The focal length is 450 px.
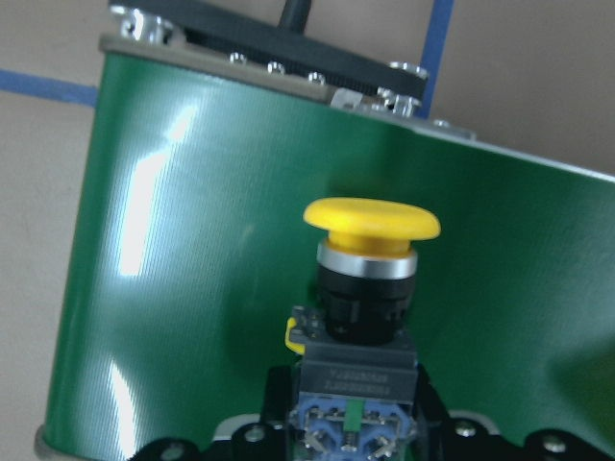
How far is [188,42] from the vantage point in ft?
0.521

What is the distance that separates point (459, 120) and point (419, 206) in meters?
0.095

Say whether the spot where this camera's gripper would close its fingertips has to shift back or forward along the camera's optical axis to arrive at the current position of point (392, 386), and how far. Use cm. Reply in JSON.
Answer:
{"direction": "back", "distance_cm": 3.4}

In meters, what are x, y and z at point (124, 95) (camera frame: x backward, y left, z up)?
(-0.148, 0.062, 0.045)

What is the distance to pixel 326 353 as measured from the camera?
4.96 inches

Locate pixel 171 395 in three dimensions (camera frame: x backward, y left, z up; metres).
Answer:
(-0.165, 0.051, -0.060)

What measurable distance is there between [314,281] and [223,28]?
96mm

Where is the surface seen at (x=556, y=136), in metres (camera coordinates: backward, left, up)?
(-0.237, -0.132, 0.051)

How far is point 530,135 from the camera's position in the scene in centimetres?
23.6

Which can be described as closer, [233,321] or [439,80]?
[233,321]

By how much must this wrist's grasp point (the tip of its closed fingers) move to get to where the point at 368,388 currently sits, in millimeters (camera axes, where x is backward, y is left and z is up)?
(34, -4, 13)

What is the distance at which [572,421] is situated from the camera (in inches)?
7.04

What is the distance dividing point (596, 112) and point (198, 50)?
0.680ft

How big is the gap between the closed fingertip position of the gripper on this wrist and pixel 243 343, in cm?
4.1

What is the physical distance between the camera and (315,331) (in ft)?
0.441

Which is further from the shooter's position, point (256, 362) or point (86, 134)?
point (86, 134)

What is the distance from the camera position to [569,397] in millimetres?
177

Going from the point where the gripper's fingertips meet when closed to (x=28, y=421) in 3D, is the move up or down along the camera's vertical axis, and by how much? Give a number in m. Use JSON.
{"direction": "down", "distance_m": 0.047}

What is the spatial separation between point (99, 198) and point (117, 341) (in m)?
0.052

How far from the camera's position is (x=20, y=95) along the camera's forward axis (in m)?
0.217

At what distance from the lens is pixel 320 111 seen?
6.06 inches

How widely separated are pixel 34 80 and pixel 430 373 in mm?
227

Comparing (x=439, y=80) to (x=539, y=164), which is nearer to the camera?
(x=539, y=164)

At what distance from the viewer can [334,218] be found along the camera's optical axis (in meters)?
0.129

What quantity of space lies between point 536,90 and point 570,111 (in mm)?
22
